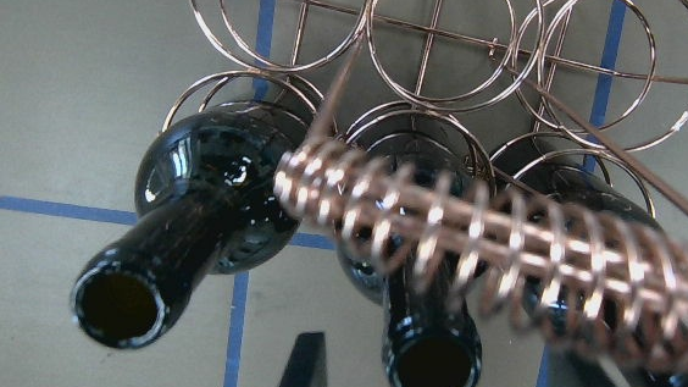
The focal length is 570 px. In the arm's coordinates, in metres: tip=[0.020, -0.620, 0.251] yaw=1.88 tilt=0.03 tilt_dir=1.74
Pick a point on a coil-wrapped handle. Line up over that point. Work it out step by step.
Coil-wrapped handle: pixel (549, 261)
Where the gripper would land: (434, 355)
Gap right in the image ≈ 0.011 m
Gap up in the image ≈ 0.049 m
Image right, in the arm's axes = (cos(yaw), sin(yaw)) = (cos(1.88), sin(1.88)) = (-0.304, 0.953)
Image up, in the arm's axes = (-sin(yaw), cos(yaw)) = (-0.953, -0.304)
Move = gap right · image right + gap up · image up = 0.011 · (-0.304, 0.953) + 0.049 · (-0.953, -0.304) = (-0.050, -0.004) m
Goal = tip + move = (0.020, -0.620) + (-0.050, -0.004) = (-0.030, -0.624) m
Length of the move = √((-0.050)² + (-0.004)²) = 0.050 m
Already lined up (within 0.02 m)? 0.050 ≥ 0.02, so no
